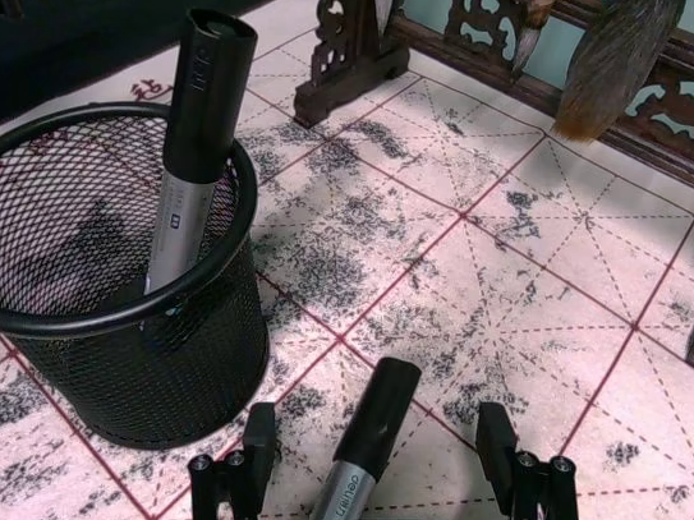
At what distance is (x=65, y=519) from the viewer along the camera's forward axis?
17.3cm

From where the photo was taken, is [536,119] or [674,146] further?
[536,119]

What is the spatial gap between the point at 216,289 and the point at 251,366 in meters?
0.061

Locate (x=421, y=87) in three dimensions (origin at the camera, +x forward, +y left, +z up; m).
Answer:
(0.339, -0.050, 0.117)

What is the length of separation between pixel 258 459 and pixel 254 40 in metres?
0.111

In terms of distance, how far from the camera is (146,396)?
15.8cm

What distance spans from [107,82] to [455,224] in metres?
0.243

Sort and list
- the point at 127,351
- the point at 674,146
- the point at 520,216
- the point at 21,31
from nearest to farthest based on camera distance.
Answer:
the point at 127,351, the point at 674,146, the point at 520,216, the point at 21,31

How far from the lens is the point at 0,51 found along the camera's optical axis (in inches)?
13.58

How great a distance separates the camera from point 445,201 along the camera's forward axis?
27.4 cm

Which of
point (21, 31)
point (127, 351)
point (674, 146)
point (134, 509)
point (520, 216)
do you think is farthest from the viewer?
point (21, 31)

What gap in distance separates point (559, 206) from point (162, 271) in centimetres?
21.1

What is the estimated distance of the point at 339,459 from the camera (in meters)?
0.176

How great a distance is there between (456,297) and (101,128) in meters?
0.164

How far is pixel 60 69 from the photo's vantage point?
336 millimetres

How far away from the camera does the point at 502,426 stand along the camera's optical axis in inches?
5.87

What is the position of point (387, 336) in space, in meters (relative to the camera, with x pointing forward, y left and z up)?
(0.222, -0.018, -0.034)

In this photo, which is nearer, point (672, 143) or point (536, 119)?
point (672, 143)

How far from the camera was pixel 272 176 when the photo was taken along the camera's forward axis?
11.06 inches

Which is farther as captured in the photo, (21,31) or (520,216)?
(21,31)

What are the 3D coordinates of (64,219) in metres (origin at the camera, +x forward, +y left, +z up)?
(0.238, 0.133, 0.019)

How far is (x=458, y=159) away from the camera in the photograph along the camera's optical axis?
0.296m

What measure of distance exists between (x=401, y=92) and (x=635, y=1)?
0.174 m
